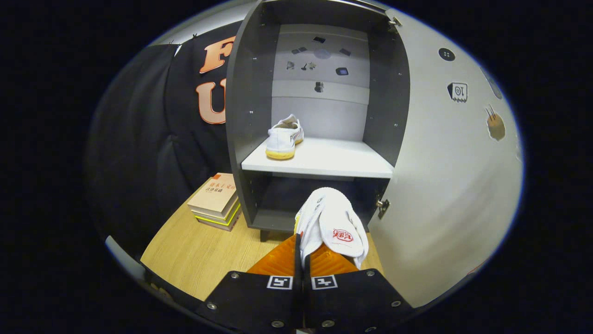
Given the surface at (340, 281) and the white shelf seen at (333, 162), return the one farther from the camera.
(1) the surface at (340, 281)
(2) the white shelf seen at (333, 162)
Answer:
2
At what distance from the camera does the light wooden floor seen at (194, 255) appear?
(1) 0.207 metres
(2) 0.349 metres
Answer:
2
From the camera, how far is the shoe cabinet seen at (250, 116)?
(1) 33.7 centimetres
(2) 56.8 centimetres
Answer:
1
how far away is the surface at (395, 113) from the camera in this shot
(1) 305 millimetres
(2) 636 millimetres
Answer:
1
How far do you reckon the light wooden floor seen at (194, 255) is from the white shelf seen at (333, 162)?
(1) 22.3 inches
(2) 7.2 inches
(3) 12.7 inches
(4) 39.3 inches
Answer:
1
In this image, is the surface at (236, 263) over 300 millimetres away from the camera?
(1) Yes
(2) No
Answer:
1
